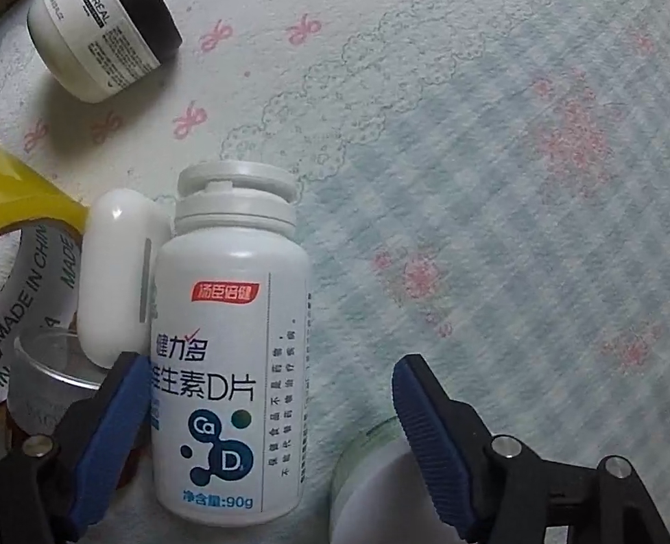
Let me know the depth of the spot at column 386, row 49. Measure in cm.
Its depth is about 15.4cm.
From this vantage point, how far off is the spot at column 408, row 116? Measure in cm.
It's roughly 15.4cm from the lens.
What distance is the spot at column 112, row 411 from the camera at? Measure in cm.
Estimated at 8.4cm.
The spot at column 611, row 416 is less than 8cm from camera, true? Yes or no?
No.
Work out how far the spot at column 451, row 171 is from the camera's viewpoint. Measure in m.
The camera is 0.154m from the spot at column 451, row 171.
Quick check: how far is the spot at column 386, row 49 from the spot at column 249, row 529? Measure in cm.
approx 20.0cm
